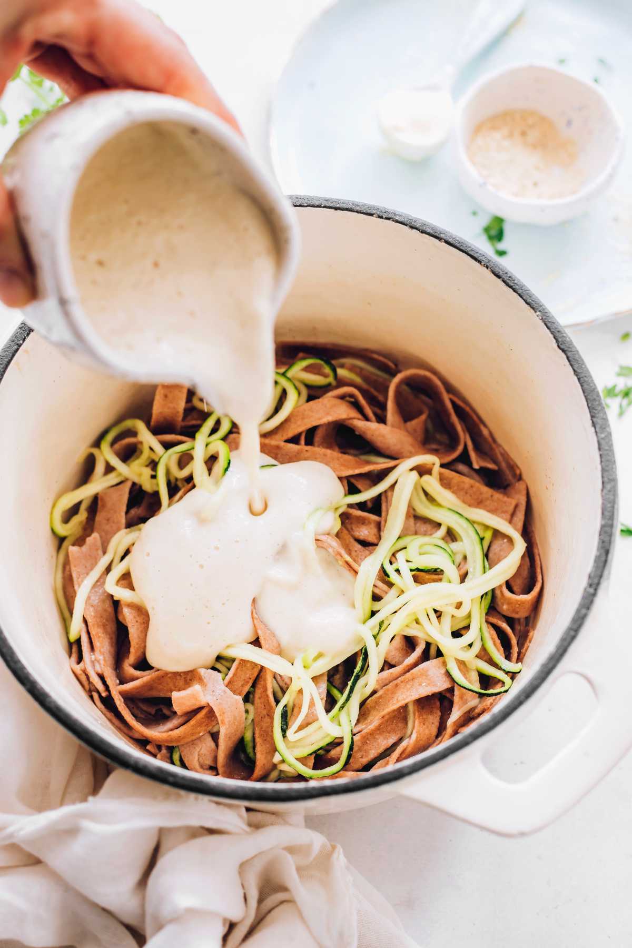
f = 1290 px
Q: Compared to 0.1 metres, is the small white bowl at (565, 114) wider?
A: No.
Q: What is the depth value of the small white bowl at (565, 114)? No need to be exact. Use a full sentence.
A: The camera is separated from the small white bowl at (565, 114) by 0.56 metres.
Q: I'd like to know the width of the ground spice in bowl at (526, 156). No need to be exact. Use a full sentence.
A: The span of the ground spice in bowl at (526, 156) from edge to edge is 0.05 metres.
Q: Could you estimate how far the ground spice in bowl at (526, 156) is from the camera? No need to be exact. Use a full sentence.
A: Measured from the camera, the ground spice in bowl at (526, 156) is 0.56 metres away.
